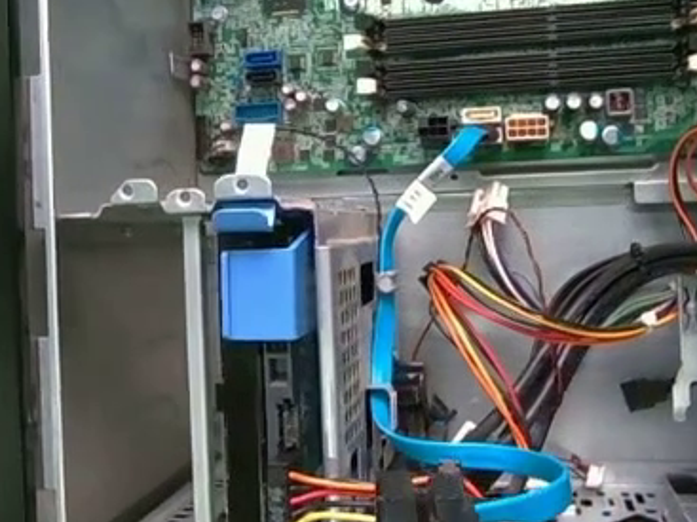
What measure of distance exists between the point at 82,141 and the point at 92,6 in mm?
55

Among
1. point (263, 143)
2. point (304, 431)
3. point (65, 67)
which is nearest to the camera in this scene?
point (304, 431)

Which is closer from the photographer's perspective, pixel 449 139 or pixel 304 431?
pixel 304 431

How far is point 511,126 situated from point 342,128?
80 mm

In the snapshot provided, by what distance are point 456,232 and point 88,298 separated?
0.17m

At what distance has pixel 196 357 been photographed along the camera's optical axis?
0.23 m

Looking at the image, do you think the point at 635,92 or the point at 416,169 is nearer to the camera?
the point at 635,92

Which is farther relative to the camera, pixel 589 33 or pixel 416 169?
pixel 416 169

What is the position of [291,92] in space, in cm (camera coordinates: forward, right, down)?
(35.2, -2.7, -8.0)

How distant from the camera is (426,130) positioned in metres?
0.34

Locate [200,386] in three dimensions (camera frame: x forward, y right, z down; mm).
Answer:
(228, -44, 37)

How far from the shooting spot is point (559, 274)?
34.8 cm

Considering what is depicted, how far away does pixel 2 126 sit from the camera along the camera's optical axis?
21.8cm

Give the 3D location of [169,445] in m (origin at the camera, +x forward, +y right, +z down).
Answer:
(0.341, -0.079, 0.082)

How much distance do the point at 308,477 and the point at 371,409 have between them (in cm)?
6.6

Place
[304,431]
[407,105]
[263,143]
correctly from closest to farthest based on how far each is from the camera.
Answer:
[304,431] < [263,143] < [407,105]

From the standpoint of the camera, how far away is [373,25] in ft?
1.10

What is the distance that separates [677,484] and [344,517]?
19.9cm

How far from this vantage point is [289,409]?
0.23 meters

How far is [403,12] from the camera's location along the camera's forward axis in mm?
347

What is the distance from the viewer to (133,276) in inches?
12.61

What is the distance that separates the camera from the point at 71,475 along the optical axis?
263 mm

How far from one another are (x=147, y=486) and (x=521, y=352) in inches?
6.88
